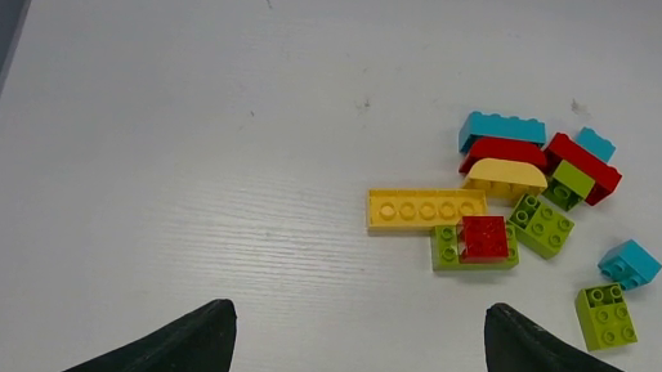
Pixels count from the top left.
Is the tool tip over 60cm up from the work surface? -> Nope
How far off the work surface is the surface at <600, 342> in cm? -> 1.8cm
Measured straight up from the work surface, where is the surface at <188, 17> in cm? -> 0.0cm
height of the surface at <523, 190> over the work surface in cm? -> 2.1cm
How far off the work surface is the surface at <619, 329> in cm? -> 1.9cm
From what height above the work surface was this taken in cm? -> 36.9cm
